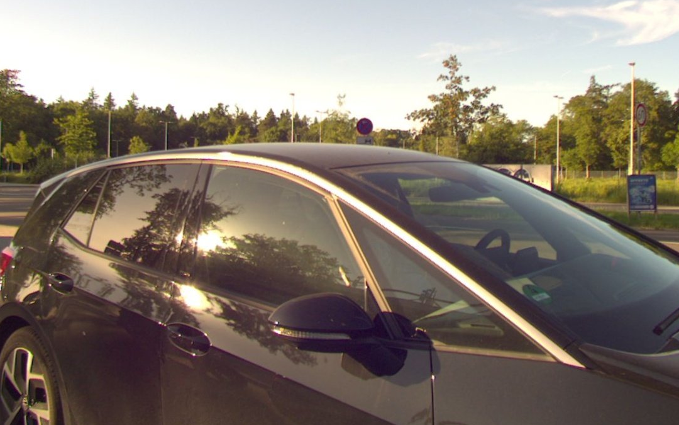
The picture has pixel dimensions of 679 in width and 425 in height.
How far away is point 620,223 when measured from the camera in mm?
2698

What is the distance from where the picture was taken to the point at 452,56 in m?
28.7

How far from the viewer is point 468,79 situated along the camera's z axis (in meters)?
29.2

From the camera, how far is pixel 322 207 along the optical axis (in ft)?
10.1

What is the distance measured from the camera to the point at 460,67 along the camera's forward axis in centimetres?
2831

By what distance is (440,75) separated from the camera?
29178 millimetres

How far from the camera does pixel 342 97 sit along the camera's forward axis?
182 ft

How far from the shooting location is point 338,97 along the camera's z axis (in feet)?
182
